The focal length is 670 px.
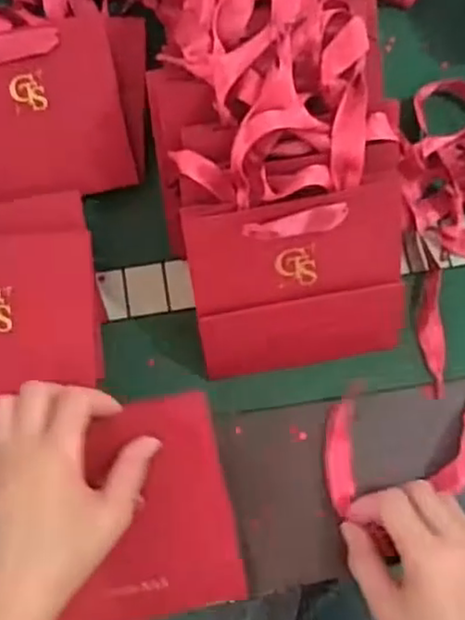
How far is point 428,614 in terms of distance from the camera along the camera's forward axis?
399 mm

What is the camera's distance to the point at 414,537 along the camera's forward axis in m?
0.410

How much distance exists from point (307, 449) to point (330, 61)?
26.3 cm

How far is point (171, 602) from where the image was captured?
0.450 m

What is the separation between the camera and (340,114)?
41.1 cm

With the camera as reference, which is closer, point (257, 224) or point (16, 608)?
point (16, 608)

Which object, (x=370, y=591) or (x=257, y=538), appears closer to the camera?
(x=370, y=591)

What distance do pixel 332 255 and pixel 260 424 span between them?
136 millimetres

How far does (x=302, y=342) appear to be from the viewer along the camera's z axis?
0.471m

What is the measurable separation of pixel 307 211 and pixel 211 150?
71 millimetres

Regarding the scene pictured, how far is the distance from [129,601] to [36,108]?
0.363m

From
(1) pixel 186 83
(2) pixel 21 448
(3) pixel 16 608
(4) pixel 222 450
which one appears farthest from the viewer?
(4) pixel 222 450

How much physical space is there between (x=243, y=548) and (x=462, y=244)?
27.5 cm

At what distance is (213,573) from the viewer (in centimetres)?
45.5

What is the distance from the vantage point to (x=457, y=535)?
1.341 ft

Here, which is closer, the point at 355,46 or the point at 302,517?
the point at 355,46

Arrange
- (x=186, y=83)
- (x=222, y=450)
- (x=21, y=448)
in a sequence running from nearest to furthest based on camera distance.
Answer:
(x=21, y=448), (x=186, y=83), (x=222, y=450)

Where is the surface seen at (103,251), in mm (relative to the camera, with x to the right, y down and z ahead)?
(-99, -45, 508)

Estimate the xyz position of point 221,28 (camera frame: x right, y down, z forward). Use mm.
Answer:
(-7, -184, 431)

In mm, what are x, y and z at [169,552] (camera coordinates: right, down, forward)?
(-43, 164, 455)

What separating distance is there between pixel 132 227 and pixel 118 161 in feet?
0.169

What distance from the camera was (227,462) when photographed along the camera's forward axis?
482 mm

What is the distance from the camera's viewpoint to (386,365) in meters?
0.487
